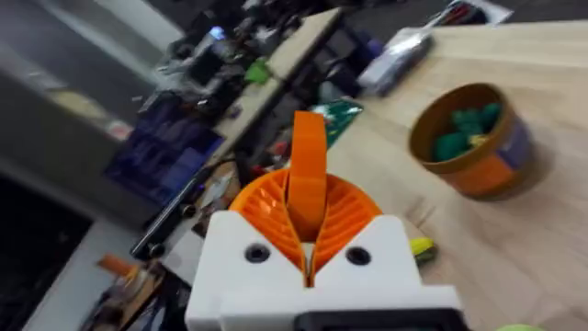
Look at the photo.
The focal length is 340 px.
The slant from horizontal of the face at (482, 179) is 82°.
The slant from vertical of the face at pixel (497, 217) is 90°.
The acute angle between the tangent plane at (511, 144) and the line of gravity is 6°.
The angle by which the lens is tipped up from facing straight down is 67°.
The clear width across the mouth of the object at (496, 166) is 12.4 centimeters.
